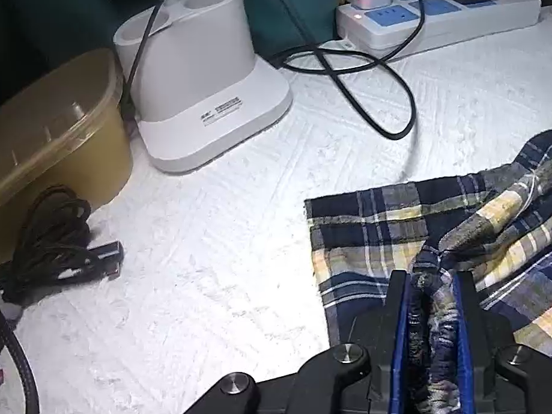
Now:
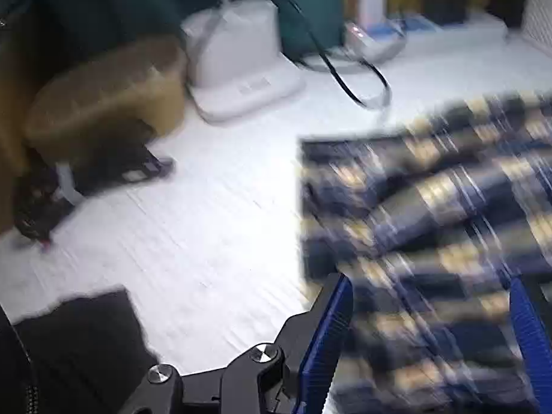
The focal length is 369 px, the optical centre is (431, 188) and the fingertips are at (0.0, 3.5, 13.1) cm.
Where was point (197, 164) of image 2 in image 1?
[153, 245]
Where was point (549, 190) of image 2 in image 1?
out of view
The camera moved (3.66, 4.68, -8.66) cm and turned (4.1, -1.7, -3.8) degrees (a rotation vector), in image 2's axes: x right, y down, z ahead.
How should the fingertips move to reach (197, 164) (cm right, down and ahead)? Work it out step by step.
Same point in image 1: (153, 245)
Lens distortion: too large to triangulate
Depth ≈ 23.0 cm
Right of the camera ≈ -17.1 cm
Down from the camera ≈ -1.7 cm
From the fingertips = (right, down, depth) - fingertips = (-17.1, -1.7, 23.0) - (0.0, 3.5, 13.1) = (-17.1, -5.2, 9.9) cm
Would the fingertips close on that exact spot? no
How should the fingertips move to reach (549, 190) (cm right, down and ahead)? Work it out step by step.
Same point in image 1: out of view, so can't triangulate
Depth ≈ 19.3 cm
Right of the camera ≈ 6.4 cm
Down from the camera ≈ 0.1 cm
From the fingertips = (right, down, depth) - fingertips = (6.4, 0.1, 19.3) - (0.0, 3.5, 13.1) = (6.4, -3.4, 6.2) cm
Would the fingertips close on that exact spot? no
